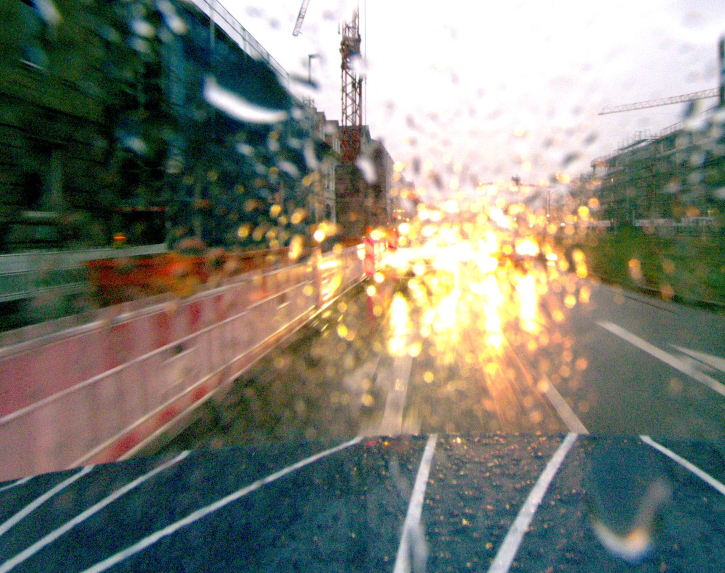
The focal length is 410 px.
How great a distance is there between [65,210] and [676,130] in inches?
3557

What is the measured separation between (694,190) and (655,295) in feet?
275

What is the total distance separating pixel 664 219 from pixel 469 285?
3134 inches

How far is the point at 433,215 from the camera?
11.2m

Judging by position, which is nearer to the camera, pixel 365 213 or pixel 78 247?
pixel 78 247

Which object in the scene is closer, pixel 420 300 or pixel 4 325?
pixel 4 325

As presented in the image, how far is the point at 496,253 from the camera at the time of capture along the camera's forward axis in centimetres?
1492

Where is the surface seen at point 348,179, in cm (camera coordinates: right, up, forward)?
(-58, 616, 2340)

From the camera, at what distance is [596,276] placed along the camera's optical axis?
10.6 m

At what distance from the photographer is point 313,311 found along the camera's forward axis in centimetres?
709

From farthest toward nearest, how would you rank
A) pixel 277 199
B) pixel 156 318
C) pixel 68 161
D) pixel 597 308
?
pixel 277 199
pixel 68 161
pixel 597 308
pixel 156 318

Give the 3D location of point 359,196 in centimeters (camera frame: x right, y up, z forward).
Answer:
(6, 517, 2352)

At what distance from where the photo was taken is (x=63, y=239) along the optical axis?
1028 centimetres

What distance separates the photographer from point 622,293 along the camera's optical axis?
8.56m

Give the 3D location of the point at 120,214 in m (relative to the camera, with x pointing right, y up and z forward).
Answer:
(-6.81, 2.20, 13.25)

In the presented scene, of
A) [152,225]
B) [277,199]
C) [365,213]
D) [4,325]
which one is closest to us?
[4,325]

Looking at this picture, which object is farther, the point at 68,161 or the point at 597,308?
the point at 68,161

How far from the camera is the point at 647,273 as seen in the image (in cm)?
1093

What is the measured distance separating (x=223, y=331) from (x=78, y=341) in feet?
15.0

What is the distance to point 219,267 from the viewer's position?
6642mm

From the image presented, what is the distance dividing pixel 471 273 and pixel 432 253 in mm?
2550

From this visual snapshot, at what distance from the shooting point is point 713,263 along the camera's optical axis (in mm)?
15165

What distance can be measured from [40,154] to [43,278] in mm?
4722
